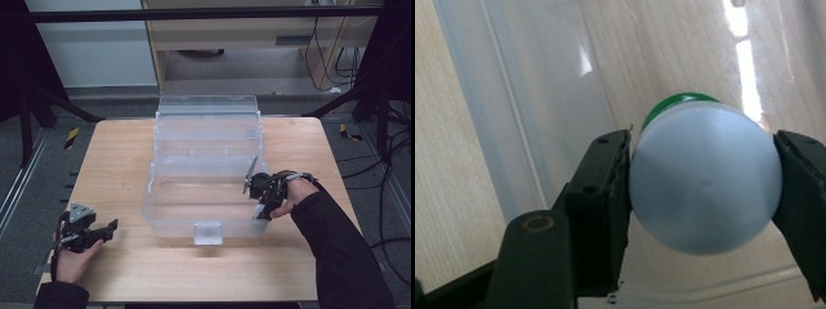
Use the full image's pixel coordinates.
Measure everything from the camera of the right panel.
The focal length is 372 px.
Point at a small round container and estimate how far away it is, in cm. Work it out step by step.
Pixel: (705, 183)
Edges: (633, 154), (779, 203)
Size in the image = sqrt((779 - 633)**2 + (203 - 154)**2) = 154 px
Real size ~ 3.8 cm
Distance = focal length * real size / size in the image = 372 * 3.8 / 154 = 9.2 cm
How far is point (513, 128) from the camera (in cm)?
17.2
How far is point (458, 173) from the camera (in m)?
0.176
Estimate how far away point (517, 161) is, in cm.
17.5
